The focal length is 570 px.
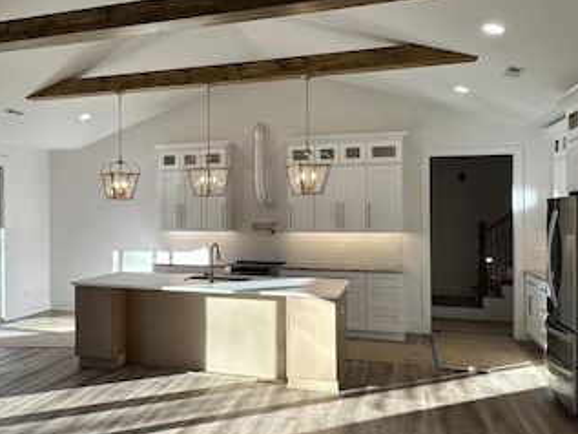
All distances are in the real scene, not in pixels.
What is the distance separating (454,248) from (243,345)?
5411 mm

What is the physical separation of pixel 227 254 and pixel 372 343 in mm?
2403

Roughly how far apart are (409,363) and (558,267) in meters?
1.88

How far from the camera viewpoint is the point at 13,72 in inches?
227

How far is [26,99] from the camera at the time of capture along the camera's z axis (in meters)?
6.53

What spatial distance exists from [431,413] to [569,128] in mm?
2736

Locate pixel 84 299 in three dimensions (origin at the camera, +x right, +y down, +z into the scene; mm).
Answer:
(-2111, 856, 5666)

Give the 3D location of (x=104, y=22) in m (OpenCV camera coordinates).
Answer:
(-1.45, -1.52, 4.33)

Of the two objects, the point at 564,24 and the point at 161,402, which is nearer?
the point at 564,24

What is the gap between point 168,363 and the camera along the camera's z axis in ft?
18.8

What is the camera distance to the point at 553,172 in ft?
22.9

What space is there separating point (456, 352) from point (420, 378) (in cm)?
127

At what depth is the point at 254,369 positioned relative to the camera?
5.47 m

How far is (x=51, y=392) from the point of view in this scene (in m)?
4.77

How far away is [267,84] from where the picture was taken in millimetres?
8234

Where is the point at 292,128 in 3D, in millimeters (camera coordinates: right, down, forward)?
(7, -1243, 8177)

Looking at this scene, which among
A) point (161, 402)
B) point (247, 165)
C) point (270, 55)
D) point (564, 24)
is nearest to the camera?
point (564, 24)

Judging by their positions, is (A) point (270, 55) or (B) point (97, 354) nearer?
(B) point (97, 354)

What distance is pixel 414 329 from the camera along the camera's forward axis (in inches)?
310

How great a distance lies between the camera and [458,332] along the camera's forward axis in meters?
7.94

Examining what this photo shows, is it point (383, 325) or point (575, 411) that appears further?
point (383, 325)

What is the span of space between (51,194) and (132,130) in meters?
1.78

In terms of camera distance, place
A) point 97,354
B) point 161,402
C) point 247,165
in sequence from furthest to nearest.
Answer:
1. point 247,165
2. point 97,354
3. point 161,402
